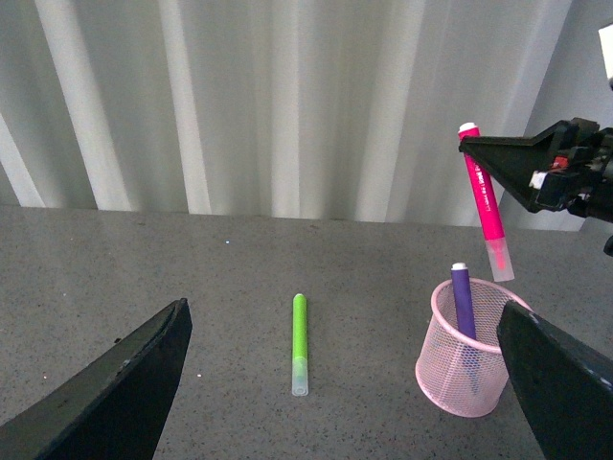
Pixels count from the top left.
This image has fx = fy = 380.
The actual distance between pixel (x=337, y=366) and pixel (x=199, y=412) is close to 142mm.
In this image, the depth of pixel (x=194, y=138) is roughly 573mm.
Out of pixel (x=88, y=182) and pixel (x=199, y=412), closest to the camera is pixel (x=199, y=412).
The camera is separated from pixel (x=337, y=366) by 399mm.
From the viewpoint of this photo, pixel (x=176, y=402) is 355mm away.
